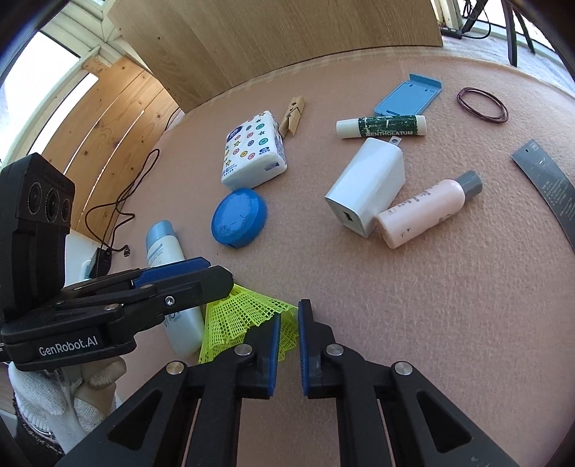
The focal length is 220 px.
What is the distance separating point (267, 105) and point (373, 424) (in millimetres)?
311

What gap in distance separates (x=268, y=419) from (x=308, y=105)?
0.933ft

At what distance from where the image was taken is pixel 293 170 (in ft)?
0.579

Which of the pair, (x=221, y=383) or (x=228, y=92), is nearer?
(x=221, y=383)

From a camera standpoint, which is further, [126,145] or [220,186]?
[126,145]

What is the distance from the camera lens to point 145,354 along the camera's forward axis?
19.8cm

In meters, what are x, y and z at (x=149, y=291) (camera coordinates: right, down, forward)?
(-0.066, 0.020, 0.089)

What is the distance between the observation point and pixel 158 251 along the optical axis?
0.617 feet

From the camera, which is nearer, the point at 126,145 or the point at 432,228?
the point at 432,228

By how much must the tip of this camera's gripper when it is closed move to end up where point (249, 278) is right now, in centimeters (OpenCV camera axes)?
(-2.9, -1.5, 3.1)

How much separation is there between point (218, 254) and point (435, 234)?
0.164 m

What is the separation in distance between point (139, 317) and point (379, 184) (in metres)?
0.130

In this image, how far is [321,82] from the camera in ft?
0.698

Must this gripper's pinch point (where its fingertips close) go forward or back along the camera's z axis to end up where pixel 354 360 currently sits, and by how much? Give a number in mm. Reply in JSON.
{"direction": "back", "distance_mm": 58}

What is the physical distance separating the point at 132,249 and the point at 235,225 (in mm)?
247

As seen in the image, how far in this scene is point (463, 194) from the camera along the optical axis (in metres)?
0.092

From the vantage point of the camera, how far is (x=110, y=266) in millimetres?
340

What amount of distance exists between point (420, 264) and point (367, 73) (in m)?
0.224

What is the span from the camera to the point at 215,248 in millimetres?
190

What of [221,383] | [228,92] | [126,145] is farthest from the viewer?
[126,145]

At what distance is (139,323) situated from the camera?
0.258 feet

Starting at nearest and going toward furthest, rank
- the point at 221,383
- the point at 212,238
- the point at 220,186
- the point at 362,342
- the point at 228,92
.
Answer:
the point at 221,383 < the point at 362,342 < the point at 212,238 < the point at 220,186 < the point at 228,92

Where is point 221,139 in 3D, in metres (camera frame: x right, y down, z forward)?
(-0.091, -0.149, 0.264)

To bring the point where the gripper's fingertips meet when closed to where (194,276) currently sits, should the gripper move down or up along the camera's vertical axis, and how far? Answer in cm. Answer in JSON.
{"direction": "up", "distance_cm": 2.2}

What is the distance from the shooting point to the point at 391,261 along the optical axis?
0.381ft

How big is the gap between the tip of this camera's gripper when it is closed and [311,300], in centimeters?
1.4

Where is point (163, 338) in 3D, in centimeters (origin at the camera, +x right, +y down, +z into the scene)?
(-12.7, 9.1, 18.7)
